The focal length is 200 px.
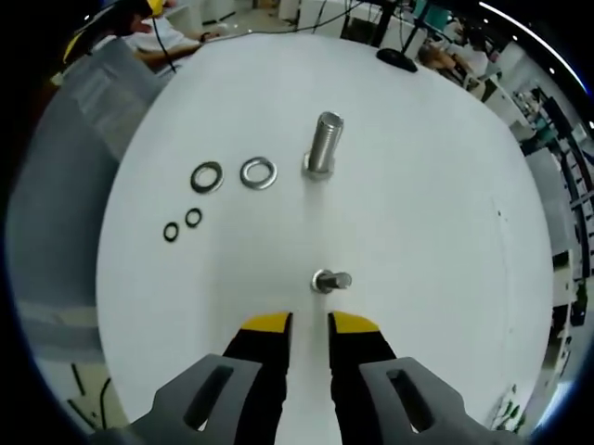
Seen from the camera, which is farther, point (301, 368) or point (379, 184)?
point (379, 184)

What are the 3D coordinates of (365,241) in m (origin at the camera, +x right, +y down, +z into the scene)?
(0.056, 0.013, 0.170)

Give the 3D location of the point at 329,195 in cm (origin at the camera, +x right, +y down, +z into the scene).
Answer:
(2.4, -3.0, 17.9)

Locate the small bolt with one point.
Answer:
[331,281]

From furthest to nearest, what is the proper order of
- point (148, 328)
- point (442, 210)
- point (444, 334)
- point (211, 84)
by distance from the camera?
point (211, 84)
point (442, 210)
point (444, 334)
point (148, 328)

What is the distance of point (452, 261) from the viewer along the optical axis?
17.7 centimetres

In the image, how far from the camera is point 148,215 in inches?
6.06

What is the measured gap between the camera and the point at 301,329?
0.143m

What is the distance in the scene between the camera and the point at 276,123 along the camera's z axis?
0.651 ft

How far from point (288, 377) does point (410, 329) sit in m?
0.121

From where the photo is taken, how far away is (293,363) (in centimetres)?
13.4

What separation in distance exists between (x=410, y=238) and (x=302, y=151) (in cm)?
14.1

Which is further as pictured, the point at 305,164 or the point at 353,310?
the point at 305,164

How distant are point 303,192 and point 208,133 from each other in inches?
5.15

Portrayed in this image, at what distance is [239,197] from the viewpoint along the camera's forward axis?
0.554 ft

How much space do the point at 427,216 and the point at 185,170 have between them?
0.264 metres

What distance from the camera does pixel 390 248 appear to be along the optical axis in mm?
171

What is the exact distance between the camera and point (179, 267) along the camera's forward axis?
0.145 metres
